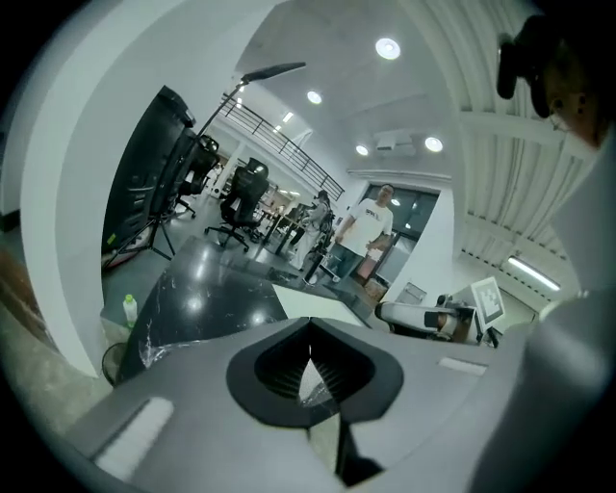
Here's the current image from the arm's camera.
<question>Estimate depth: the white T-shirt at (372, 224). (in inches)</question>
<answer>65.4 in</answer>
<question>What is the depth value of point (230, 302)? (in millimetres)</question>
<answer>271 mm</answer>
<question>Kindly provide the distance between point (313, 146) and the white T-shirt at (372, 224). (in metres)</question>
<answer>5.844 m</answer>
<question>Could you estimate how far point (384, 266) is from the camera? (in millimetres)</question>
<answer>4739 mm</answer>
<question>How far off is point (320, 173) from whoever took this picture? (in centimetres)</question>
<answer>619.7 cm</answer>
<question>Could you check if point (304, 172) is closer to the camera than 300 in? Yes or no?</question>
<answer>yes</answer>
